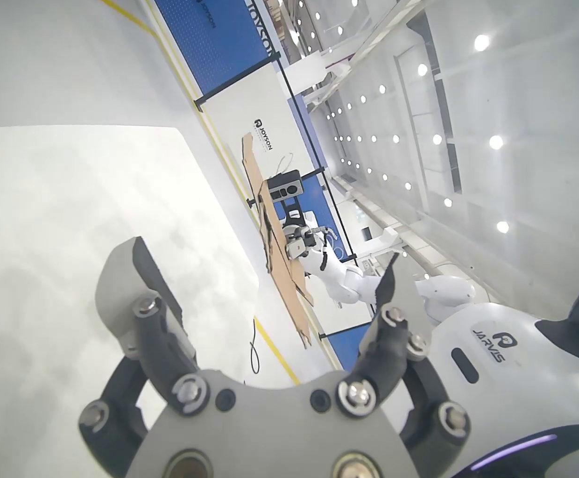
sensor-to-tabletop at (83, 189) distance (centimetres) = 29
range to point (236, 93) (centimetres) = 273
point (236, 93) ↔ the tabletop at (83, 189) distance (centimetres) = 302
